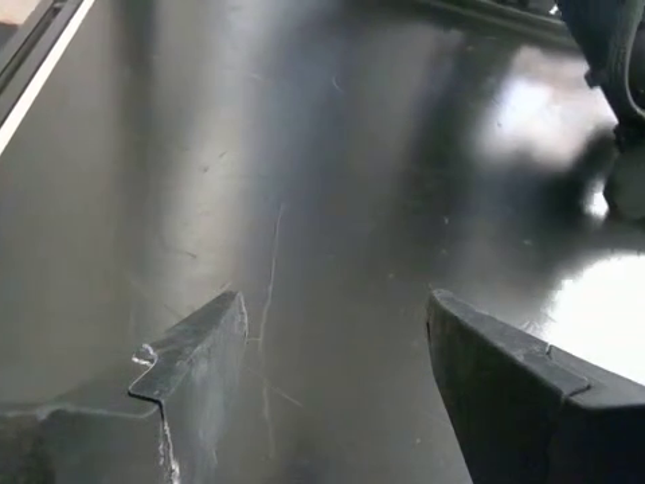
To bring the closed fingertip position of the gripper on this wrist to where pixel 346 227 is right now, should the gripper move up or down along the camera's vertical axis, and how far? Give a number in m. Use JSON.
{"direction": "up", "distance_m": 0.026}

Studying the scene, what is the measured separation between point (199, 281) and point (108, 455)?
14.4cm

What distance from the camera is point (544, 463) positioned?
64 mm

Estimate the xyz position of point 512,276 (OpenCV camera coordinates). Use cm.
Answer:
(9.8, 1.8, 22.8)

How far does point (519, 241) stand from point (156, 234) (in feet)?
0.628

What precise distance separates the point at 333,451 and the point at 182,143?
0.169 metres

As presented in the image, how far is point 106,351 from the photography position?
15.4cm

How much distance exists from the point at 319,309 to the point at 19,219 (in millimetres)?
133

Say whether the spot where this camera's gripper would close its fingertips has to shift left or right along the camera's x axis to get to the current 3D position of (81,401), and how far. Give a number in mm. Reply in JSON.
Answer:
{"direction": "left", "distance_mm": 37}

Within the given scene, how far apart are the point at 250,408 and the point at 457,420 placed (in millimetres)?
88

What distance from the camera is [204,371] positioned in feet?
0.234

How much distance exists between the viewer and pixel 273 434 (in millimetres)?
152

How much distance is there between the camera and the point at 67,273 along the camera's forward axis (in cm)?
16.9

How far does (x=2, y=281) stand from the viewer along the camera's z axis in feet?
0.522

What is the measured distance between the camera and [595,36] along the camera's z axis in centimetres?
22.2

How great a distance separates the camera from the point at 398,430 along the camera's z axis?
0.167 m

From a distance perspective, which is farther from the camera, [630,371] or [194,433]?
[630,371]

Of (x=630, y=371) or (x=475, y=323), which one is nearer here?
(x=475, y=323)

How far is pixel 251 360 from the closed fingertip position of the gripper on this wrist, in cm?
7.1

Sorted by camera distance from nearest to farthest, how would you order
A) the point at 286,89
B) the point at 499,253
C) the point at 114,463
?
the point at 114,463 → the point at 499,253 → the point at 286,89

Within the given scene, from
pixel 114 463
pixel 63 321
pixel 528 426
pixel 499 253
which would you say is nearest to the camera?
pixel 114 463

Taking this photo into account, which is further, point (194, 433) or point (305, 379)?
point (305, 379)

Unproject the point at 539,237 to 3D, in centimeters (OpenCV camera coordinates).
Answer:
(12.3, -0.3, 25.1)

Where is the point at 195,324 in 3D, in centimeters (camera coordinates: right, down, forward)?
(-2.4, 1.6, 8.2)

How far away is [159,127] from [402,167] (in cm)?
14.2

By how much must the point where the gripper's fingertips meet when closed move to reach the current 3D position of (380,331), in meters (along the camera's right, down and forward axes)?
(0.020, 0.020, 0.081)

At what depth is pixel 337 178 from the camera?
0.244m
